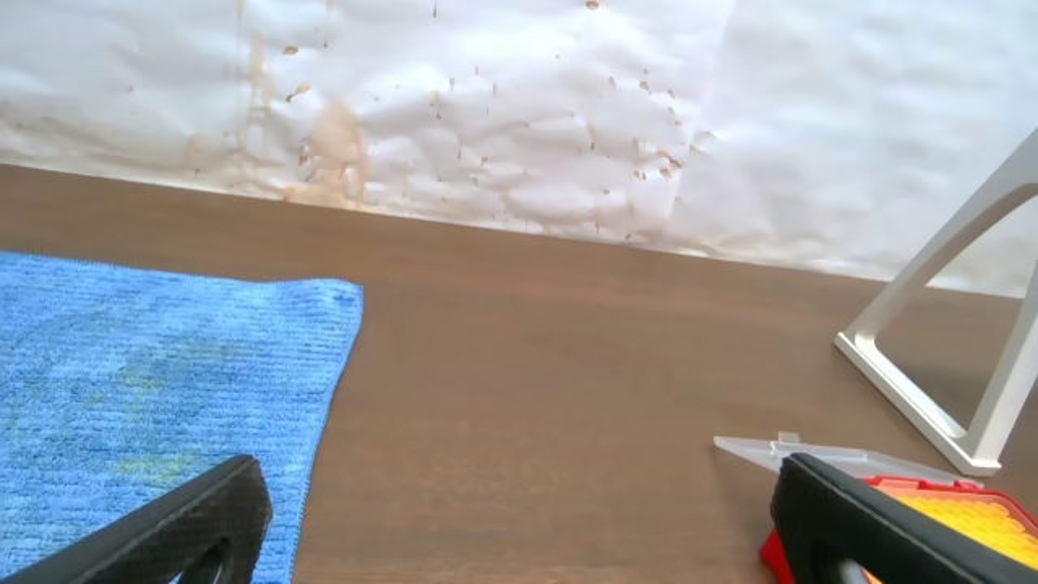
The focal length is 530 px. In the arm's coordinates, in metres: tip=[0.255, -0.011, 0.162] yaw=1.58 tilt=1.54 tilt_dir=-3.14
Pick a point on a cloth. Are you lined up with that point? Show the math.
Cloth: pixel (146, 406)
Where the gripper would land if lowered vertically: below the picture
Offset right in the picture ≈ -0.196 m
Offset up in the picture ≈ 0.155 m
Picture right, in the arm's axes = (cos(yaw), sin(yaw)) = (cos(1.58), sin(1.58)) = (-0.009, 1.000)
Picture up, in the arm's axes = (-sin(yaw), cos(yaw)) = (-1.000, -0.009)
Move = offset right * picture right + offset up * picture up = -0.196 * (-0.009, 1.000) + 0.155 * (-1.000, -0.009) = (-0.153, -0.197) m
Target = tip + move = (0.255, -0.011) + (-0.153, -0.197) = (0.102, -0.208) m
Distance to move = sqrt((-0.153)^2 + (-0.197)^2) = 0.249 m
Lined up (within 0.02 m)? 0.249 >= 0.02, so no
